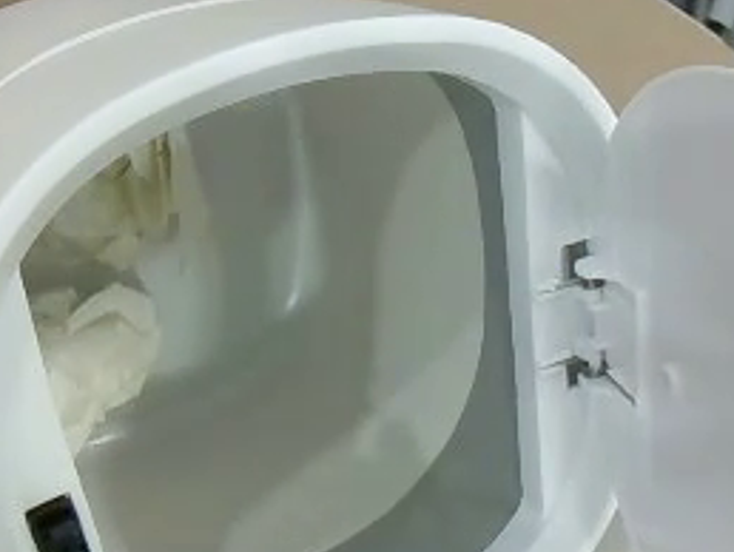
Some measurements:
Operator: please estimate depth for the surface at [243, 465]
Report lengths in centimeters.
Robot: 31.8 cm
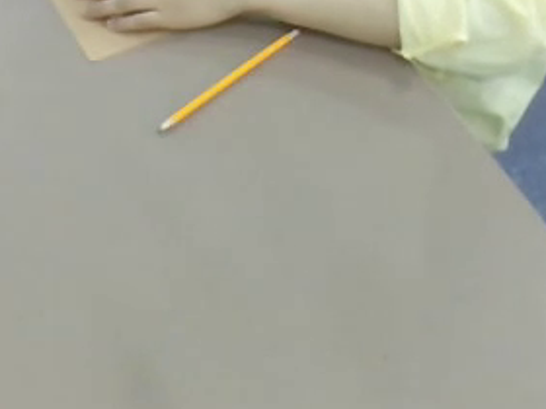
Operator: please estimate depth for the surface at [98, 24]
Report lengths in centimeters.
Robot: 66.6 cm
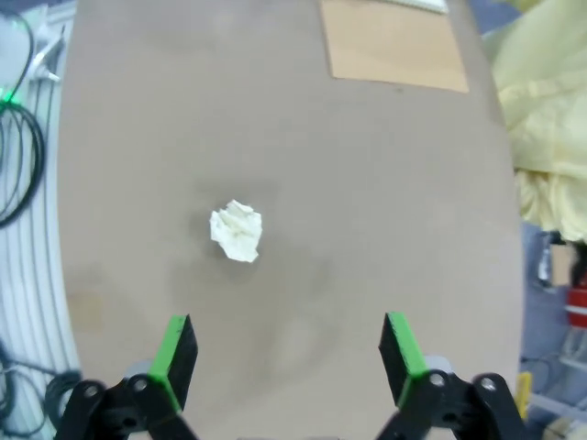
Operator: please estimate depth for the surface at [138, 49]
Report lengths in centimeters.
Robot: 31.7 cm
